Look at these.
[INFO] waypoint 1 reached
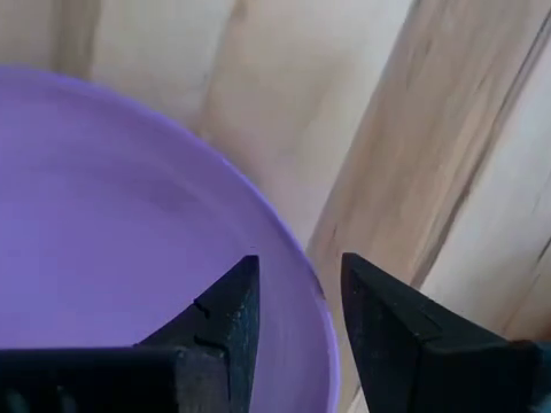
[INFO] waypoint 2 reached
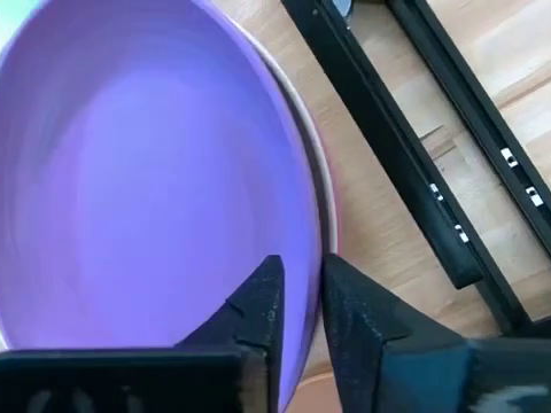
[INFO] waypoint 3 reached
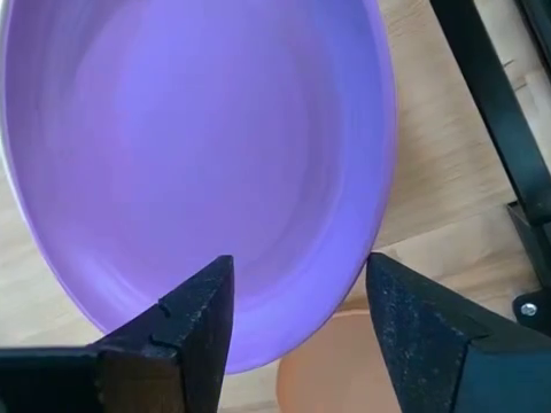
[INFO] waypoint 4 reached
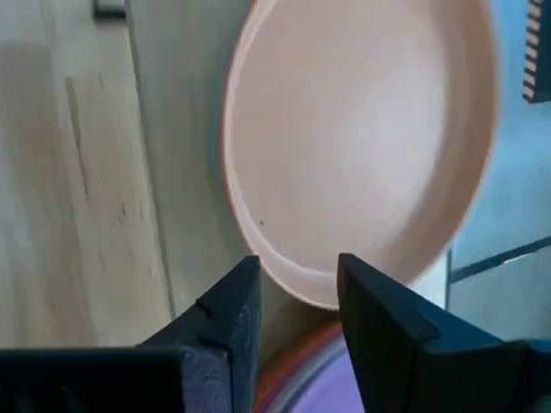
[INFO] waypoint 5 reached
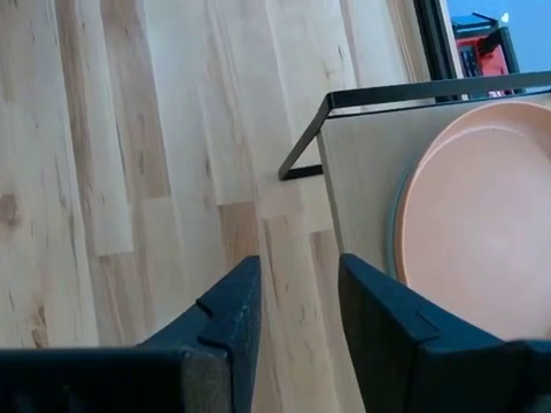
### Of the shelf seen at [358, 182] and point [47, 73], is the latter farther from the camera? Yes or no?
Yes.

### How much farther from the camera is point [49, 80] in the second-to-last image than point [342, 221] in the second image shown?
7.4 centimetres.

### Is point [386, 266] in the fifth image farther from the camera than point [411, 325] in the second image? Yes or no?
Yes.

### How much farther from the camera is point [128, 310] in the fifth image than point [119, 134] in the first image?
24.1 centimetres.

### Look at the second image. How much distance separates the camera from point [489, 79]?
Approx. 28.9 centimetres.

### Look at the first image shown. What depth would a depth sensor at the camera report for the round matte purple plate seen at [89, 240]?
Approx. 13.6 centimetres.

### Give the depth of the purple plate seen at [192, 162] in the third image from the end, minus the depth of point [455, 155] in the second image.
-13.0 centimetres.

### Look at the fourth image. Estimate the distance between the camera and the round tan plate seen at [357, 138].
Approx. 21.1 centimetres.

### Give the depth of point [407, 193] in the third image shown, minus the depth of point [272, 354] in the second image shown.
10.5 centimetres.

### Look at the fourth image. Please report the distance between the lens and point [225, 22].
Approx. 16.4 centimetres.

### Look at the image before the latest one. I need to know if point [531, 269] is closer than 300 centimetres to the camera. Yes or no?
Yes.

